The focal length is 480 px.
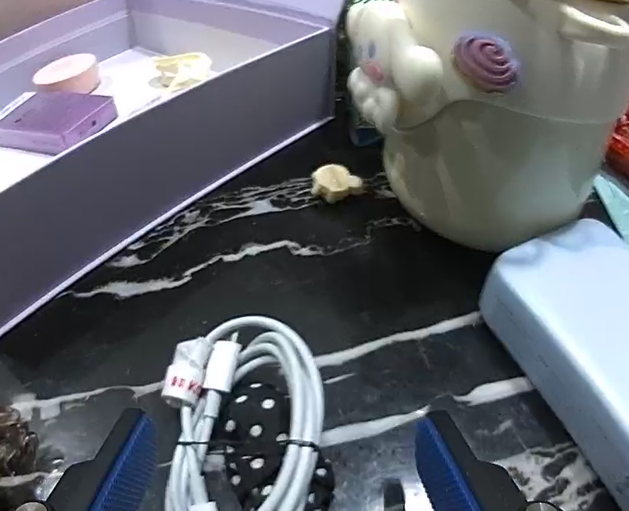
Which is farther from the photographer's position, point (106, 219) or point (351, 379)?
point (106, 219)

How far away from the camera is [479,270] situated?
0.196 m

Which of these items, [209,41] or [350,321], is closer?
[350,321]

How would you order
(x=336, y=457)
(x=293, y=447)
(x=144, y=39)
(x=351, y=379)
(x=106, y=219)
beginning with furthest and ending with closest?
1. (x=144, y=39)
2. (x=106, y=219)
3. (x=351, y=379)
4. (x=336, y=457)
5. (x=293, y=447)

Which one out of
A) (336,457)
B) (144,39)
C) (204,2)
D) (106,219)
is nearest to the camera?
(336,457)

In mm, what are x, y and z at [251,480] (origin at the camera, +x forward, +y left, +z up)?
(117, 16, -60)

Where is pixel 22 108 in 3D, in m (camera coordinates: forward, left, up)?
(0.272, 0.195, 0.103)

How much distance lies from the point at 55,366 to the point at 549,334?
178 millimetres

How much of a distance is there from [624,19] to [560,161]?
5.8 centimetres

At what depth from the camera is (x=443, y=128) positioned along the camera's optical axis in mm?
161

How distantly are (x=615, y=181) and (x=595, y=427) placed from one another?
0.584ft

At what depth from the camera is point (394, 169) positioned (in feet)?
0.657

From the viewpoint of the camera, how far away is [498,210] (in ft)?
0.563

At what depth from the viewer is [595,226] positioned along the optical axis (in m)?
0.175

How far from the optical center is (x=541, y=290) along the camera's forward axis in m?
0.152

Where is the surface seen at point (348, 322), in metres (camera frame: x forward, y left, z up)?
(0.178, -0.013, -0.025)

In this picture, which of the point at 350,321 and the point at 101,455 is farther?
the point at 350,321

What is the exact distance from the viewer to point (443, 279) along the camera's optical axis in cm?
19.3

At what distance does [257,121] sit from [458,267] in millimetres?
118

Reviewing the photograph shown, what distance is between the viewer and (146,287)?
190mm

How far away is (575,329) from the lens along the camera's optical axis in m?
0.141

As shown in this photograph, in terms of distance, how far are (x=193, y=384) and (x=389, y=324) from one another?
0.076 meters

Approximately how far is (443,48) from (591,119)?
0.056m
